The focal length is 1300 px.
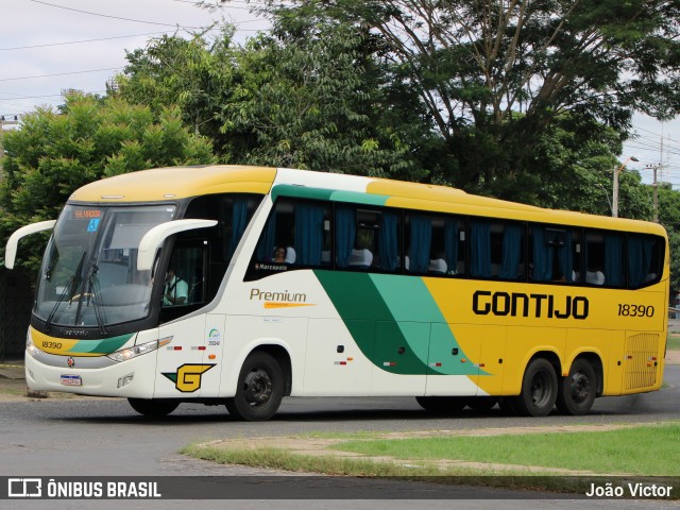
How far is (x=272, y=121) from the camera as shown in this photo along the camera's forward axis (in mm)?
32406

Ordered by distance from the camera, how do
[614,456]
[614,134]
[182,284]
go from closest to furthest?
[614,456] → [182,284] → [614,134]

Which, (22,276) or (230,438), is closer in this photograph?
(230,438)

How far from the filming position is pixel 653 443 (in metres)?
15.2

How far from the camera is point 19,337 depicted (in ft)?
117

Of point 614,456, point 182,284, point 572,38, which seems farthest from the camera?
point 572,38

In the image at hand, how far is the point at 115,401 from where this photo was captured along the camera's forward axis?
78.7 feet

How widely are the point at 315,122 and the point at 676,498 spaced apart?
22.3m

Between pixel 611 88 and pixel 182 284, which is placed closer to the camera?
pixel 182 284

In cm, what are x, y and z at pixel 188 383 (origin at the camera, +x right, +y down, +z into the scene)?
(-208, 176, 1781)

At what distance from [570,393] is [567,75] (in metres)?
11.1

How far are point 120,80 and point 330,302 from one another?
21751 mm

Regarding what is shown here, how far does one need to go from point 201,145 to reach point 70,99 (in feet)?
10.2

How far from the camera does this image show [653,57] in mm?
32375

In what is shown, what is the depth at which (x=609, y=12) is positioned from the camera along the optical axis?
3092 centimetres

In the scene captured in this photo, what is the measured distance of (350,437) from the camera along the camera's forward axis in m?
15.3

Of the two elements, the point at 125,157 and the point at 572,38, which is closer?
the point at 125,157

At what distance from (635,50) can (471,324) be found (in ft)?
42.5

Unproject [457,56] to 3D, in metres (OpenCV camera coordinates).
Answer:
(2.93, -4.95, 32.34)

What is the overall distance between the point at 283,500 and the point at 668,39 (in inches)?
955

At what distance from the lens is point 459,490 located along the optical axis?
37.0 ft

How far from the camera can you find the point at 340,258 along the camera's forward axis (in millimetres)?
19703

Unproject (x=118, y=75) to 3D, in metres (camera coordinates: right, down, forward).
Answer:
(-6.83, -5.52, 39.94)
